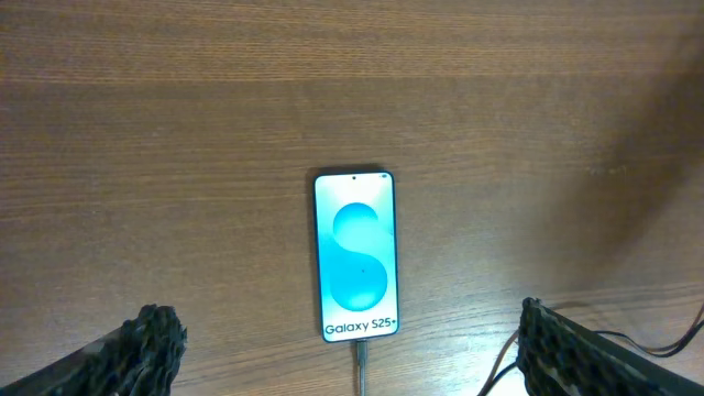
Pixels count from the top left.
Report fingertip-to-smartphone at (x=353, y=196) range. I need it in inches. 9.2 inches in a straight line.
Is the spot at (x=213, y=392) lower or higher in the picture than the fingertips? In the picture, the spot at (x=213, y=392) appears lower than the fingertips.
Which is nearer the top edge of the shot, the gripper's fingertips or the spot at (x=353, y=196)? The spot at (x=353, y=196) is closer to the top edge than the gripper's fingertips.
